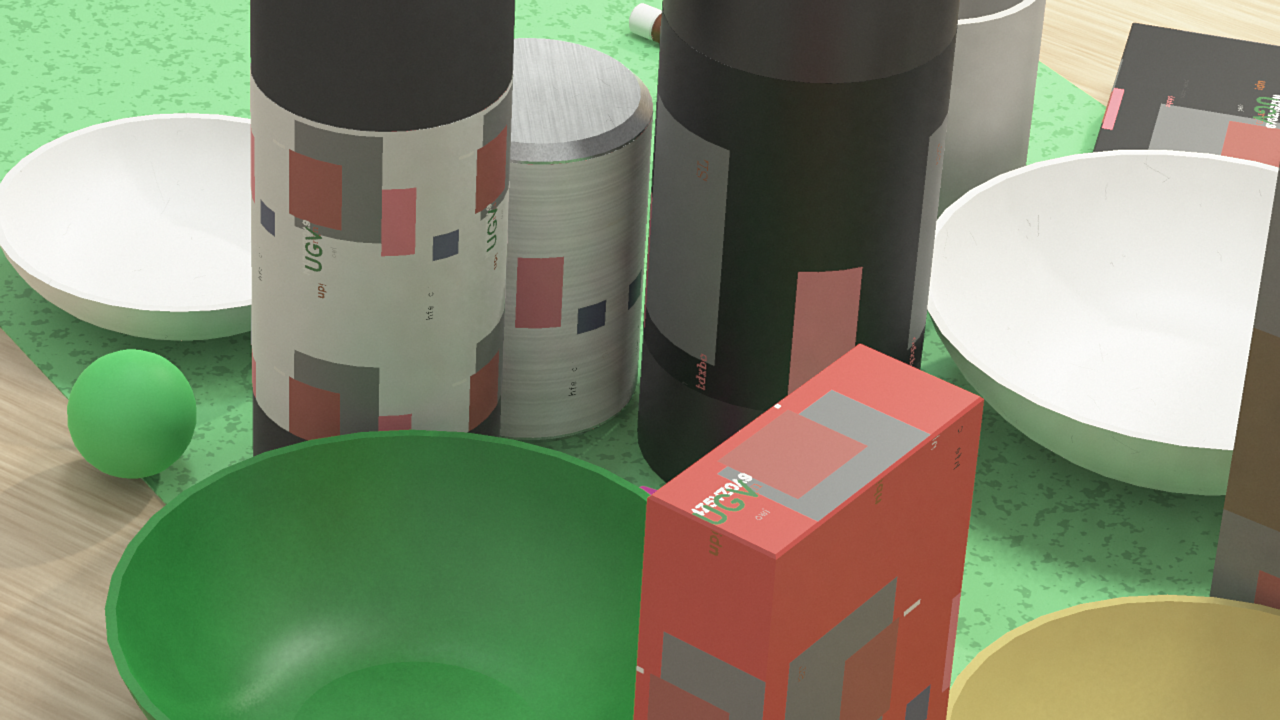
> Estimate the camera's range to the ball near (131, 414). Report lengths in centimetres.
118 cm
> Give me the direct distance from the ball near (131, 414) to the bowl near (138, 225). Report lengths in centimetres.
15 cm
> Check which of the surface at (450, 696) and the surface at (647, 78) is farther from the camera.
The surface at (647, 78)
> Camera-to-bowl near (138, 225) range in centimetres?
133 cm
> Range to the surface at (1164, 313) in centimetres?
131 cm
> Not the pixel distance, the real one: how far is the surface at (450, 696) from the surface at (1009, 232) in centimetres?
29 cm
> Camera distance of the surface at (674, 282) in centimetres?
118 cm
